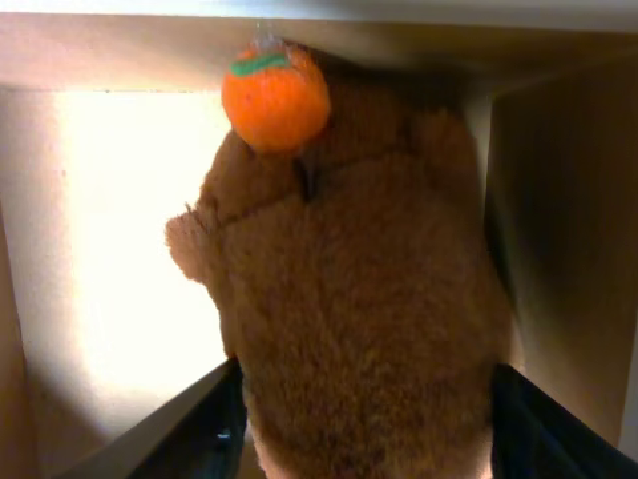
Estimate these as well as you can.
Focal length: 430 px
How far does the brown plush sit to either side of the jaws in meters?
0.006 left
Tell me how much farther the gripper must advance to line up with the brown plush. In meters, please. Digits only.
0.007
